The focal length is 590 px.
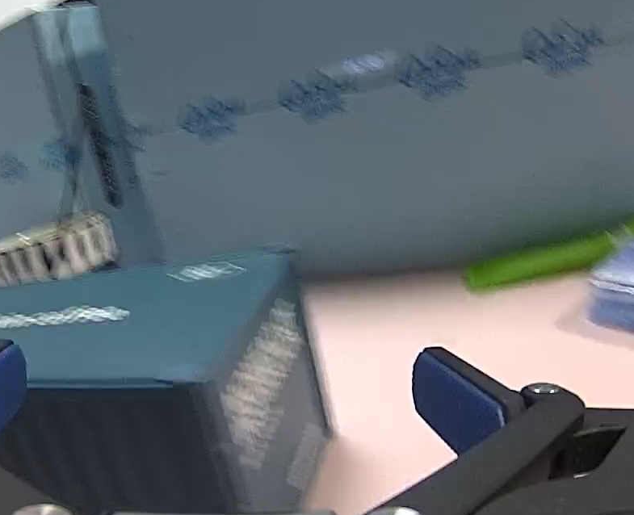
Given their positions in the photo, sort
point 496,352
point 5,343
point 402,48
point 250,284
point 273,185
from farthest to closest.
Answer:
point 273,185 > point 402,48 > point 496,352 > point 250,284 > point 5,343

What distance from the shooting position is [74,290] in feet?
0.79

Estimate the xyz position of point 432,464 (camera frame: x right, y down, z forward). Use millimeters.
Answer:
(49, 85, 235)

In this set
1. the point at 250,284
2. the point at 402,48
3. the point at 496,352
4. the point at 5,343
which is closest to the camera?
the point at 5,343

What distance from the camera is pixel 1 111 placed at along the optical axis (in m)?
0.52

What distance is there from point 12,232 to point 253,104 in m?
0.32

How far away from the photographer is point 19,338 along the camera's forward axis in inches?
7.67

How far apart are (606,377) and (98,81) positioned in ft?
1.59

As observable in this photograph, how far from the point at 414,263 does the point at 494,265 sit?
0.203ft

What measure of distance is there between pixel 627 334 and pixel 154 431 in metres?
0.24

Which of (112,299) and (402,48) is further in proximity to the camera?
(402,48)

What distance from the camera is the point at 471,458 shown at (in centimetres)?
7.4

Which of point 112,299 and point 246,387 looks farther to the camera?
point 112,299

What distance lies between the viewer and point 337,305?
1.370 feet

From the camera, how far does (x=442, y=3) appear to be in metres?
0.36

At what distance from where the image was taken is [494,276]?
381 mm

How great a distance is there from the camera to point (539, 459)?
2.96 inches

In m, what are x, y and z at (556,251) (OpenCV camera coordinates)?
(0.161, -0.001, 0.381)

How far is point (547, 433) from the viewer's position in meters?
0.08

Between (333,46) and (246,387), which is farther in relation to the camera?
(333,46)

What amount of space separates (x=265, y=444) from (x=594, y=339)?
192mm

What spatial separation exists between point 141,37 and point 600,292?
0.37m

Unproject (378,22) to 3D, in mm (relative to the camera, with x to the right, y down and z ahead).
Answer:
(45, -155, 379)
